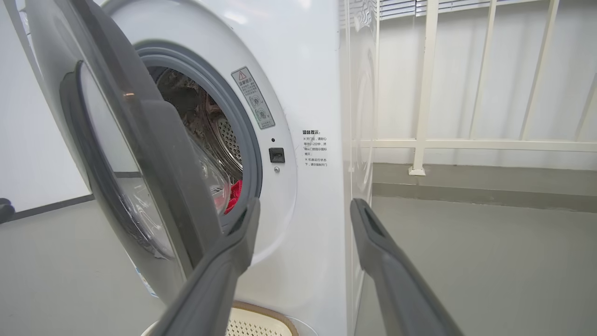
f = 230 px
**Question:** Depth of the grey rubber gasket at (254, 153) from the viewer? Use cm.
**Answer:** 34.7 centimeters.

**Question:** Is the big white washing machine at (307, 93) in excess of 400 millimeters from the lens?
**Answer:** No.

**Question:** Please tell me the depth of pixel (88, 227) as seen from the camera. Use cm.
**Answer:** 112.2 centimeters.

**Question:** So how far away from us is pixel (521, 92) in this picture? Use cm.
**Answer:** 87.9 centimeters.

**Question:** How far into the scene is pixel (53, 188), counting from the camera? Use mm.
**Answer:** 1307 millimeters.

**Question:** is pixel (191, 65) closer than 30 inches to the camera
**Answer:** Yes.

